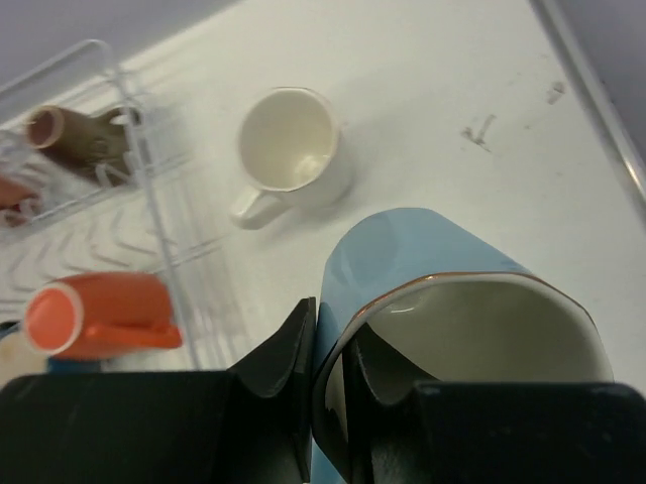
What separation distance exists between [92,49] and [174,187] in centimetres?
22.7

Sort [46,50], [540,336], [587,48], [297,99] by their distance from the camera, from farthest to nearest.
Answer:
1. [46,50]
2. [587,48]
3. [297,99]
4. [540,336]

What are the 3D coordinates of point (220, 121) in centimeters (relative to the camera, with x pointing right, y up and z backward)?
(-12.3, 14.1, -43.9)

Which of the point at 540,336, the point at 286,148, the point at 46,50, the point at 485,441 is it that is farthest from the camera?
the point at 46,50

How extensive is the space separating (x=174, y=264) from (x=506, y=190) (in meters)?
0.347

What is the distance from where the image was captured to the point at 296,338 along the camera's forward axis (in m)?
0.100

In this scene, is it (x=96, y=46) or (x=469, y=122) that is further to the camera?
(x=96, y=46)

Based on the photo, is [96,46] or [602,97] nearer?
[602,97]

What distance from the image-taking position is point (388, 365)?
3.31 inches

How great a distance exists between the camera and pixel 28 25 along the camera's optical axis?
0.438m

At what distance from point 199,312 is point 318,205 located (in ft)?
0.559

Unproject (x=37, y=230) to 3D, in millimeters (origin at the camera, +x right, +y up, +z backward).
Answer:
(-356, 22, -476)

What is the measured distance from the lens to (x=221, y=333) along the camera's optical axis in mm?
410

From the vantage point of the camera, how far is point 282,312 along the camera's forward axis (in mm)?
399

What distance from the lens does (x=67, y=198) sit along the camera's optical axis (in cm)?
46.8

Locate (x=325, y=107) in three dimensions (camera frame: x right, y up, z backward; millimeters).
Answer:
(-4, 104, -292)

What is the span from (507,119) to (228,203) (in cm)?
29.1

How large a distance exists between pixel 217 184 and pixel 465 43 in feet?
0.960

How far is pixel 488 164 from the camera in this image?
374 mm

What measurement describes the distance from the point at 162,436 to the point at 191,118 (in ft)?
1.535

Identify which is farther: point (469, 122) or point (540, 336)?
point (469, 122)

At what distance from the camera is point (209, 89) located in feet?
1.468

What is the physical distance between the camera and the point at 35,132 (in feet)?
1.168
